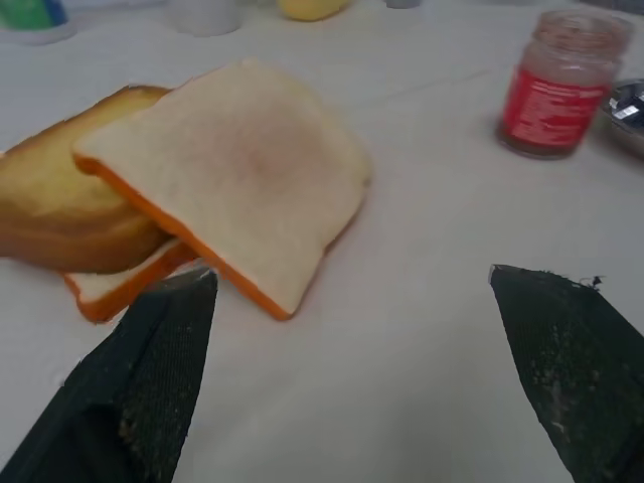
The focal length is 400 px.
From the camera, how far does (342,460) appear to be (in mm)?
127

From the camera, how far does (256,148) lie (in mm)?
199

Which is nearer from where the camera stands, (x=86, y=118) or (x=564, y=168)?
(x=86, y=118)

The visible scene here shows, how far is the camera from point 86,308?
0.522 ft

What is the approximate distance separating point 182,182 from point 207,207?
0.015 m

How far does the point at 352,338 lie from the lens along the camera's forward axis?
0.161m

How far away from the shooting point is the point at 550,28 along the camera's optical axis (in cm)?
23.0

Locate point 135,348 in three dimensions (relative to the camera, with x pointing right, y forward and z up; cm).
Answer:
(-3.0, 6.4, -1.7)

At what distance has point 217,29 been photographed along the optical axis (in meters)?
0.448

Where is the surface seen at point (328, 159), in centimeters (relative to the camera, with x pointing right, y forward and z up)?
(0.4, 22.7, 4.9)

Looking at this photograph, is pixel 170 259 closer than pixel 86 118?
Yes

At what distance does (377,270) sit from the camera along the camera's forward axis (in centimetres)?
19.0

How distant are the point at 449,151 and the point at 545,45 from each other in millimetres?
81

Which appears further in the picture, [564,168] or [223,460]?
[564,168]

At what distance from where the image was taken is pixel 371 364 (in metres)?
0.152

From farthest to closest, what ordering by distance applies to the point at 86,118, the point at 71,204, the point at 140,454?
the point at 86,118, the point at 71,204, the point at 140,454

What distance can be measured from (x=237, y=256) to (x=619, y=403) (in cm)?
13.4

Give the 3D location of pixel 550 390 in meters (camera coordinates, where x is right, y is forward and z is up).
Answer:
(0.045, 0.077, -0.029)

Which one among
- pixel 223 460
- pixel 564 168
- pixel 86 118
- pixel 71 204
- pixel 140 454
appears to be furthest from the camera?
pixel 564 168

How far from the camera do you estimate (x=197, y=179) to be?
174 mm

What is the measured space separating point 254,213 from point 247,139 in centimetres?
4.4

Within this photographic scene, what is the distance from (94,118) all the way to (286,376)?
0.608 ft

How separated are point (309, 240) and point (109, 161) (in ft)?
0.299
